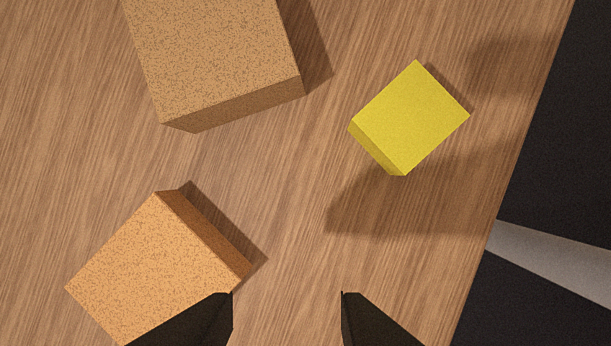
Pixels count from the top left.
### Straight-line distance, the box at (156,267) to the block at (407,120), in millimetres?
Roughly 180mm.

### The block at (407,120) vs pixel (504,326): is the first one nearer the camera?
Yes

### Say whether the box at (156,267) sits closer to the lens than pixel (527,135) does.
Yes

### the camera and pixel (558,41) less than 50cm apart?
Yes

